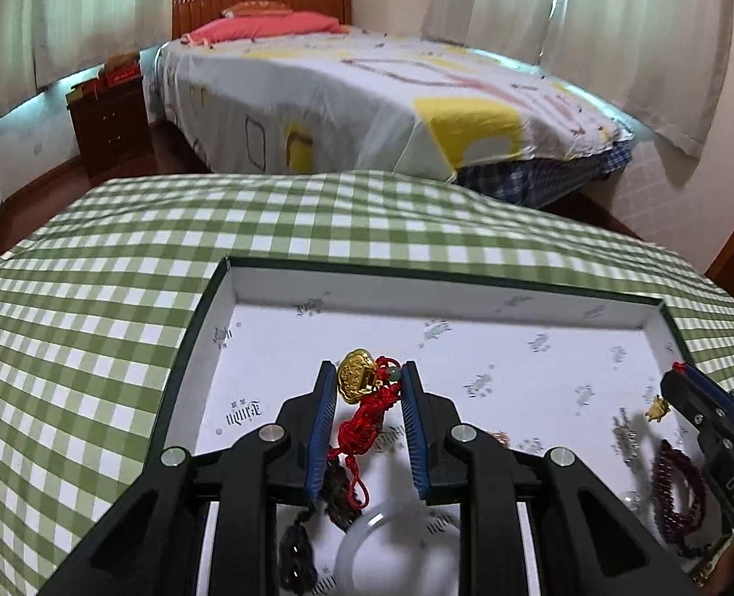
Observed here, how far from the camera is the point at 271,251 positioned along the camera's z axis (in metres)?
0.223

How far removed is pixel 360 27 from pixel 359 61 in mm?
2159

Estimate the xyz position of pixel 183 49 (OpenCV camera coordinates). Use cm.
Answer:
(-89.1, -119.1, 103.0)

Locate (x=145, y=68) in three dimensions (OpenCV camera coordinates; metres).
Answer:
(-1.336, -1.361, 1.225)

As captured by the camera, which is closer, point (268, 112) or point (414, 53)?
point (268, 112)

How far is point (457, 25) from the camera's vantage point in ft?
4.238

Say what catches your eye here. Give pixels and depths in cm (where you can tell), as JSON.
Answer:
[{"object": "tray floor", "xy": [475, 332], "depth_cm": 19.2}, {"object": "bangle", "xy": [397, 558]}, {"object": "gold lock pendant", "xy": [356, 382], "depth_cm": 12.3}, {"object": "red knotted cord", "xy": [364, 426]}, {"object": "black corded pendant", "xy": [295, 548], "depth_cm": 9.8}]

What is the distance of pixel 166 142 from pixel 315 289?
6.561 feet

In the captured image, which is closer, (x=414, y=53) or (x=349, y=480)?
(x=349, y=480)

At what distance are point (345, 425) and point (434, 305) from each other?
97 mm

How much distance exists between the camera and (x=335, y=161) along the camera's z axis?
0.424 meters

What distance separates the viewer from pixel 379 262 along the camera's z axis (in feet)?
0.745

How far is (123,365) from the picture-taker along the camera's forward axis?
0.151 meters

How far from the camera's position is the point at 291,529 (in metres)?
0.106

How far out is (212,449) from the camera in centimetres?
13.1

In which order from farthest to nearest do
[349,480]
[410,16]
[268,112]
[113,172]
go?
[410,16] → [113,172] → [268,112] → [349,480]

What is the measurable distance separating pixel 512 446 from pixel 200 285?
0.213 meters

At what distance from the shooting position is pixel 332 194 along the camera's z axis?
277 millimetres
